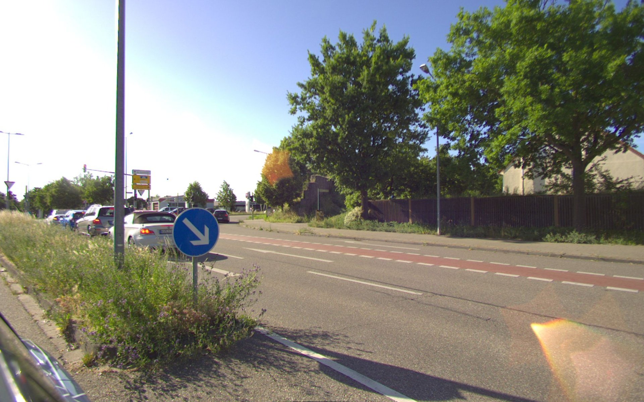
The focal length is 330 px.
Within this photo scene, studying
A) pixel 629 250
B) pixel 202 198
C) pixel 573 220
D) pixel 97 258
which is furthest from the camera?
pixel 202 198

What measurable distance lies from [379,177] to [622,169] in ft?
80.5

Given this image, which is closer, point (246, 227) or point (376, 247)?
point (376, 247)

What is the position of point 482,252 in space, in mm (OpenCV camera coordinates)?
(6042, 1866, 12193)

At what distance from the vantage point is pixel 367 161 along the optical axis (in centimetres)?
2056

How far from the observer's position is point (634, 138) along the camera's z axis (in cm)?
1498

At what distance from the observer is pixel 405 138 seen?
972 inches

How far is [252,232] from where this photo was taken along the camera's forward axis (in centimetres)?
2352

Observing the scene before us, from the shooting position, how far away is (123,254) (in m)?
7.51

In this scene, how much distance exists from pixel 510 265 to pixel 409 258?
275cm

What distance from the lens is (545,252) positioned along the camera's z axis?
11.6 m

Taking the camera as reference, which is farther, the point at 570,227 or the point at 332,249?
the point at 570,227

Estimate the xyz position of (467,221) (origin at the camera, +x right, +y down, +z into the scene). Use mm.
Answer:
(8737, 1216, 19504)

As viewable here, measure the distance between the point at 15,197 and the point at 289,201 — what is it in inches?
1018

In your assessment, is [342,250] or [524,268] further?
[342,250]

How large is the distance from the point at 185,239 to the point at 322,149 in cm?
1327

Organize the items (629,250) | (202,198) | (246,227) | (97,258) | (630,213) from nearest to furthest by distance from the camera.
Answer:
1. (97,258)
2. (629,250)
3. (630,213)
4. (246,227)
5. (202,198)

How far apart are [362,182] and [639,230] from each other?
42.6ft

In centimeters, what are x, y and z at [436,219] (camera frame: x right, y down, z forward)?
(745, 120, 2083)

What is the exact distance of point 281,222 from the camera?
111ft

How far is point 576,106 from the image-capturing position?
1122cm

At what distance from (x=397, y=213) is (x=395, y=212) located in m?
0.15

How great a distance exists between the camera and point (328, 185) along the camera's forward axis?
45.4 metres
